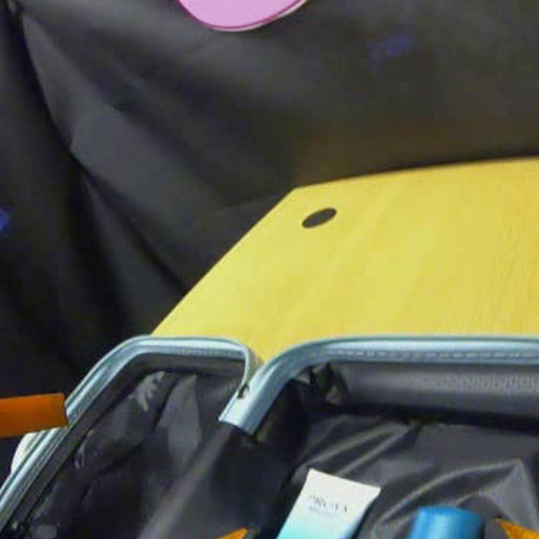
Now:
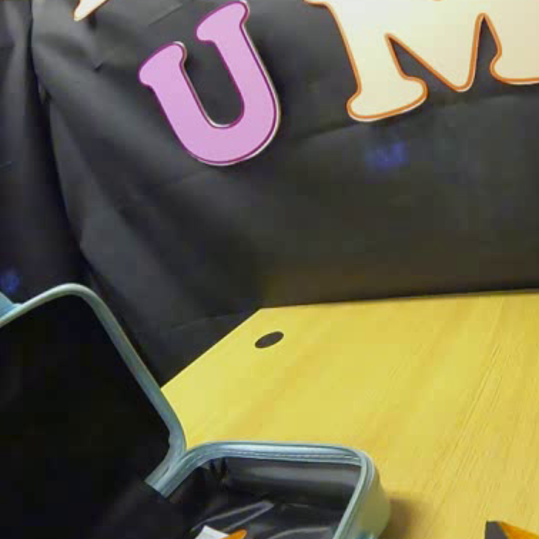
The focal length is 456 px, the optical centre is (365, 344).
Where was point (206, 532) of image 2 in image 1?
[311, 480]
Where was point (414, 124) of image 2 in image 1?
out of view
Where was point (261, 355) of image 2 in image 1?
[313, 236]
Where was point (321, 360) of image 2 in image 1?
[393, 235]
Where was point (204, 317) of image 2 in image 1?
[227, 206]
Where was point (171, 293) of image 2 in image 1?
[185, 185]
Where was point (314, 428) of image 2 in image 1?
[424, 320]
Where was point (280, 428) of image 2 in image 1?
[375, 324]
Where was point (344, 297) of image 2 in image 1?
[406, 169]
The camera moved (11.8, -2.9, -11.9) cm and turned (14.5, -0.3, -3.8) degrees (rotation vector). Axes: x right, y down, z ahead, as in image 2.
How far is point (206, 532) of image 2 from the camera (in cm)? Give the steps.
Match in image 1: (311, 480)
Lens distortion: too large to triangulate
Estimated depth: about 40.9 cm
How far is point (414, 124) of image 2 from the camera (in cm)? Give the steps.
Match in image 1: out of view, so can't triangulate
Estimated depth: about 59.6 cm
